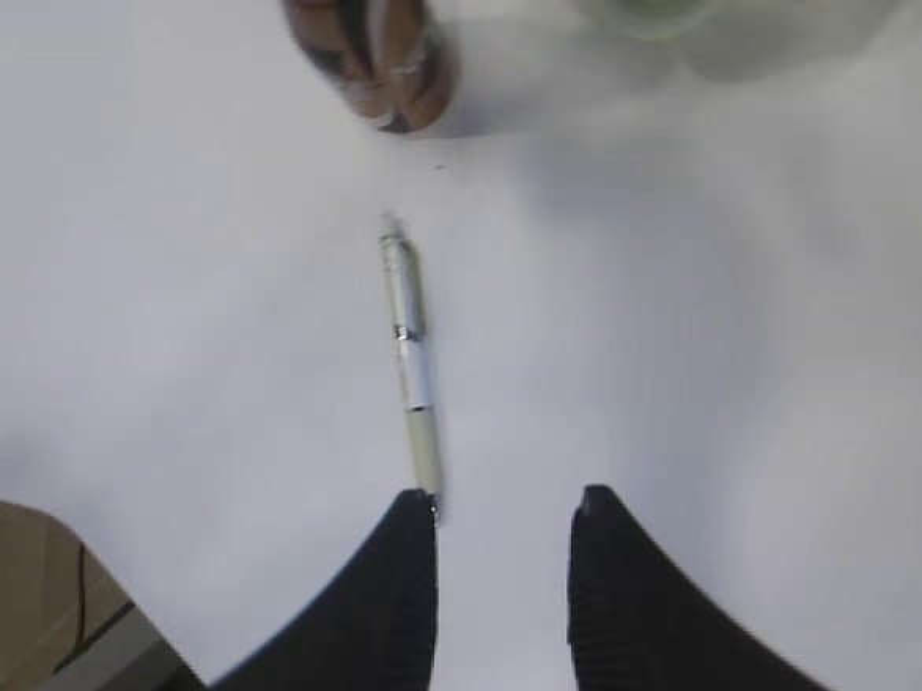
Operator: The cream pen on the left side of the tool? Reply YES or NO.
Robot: YES
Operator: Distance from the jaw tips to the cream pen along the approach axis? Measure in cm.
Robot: 23.1 centimetres
